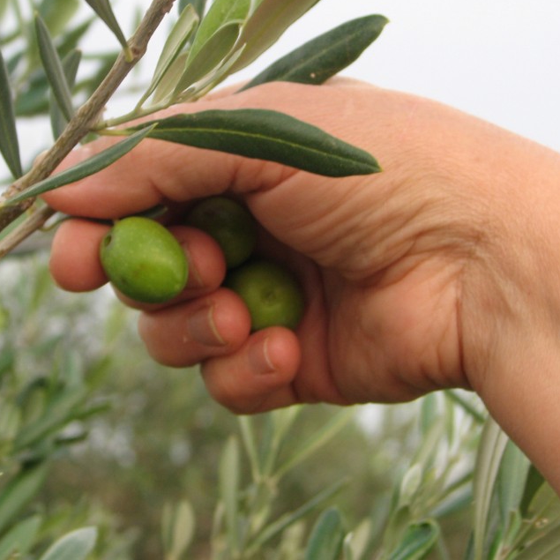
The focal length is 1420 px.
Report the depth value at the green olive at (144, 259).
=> 35.3 centimeters
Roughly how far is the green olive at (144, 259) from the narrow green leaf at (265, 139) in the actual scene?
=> 7.0 centimeters
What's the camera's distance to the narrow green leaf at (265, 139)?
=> 29.4 centimeters
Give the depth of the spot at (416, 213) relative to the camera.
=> 37.0 centimeters
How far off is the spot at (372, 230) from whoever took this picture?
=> 37.3 centimeters
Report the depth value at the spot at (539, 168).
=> 36.2 centimeters
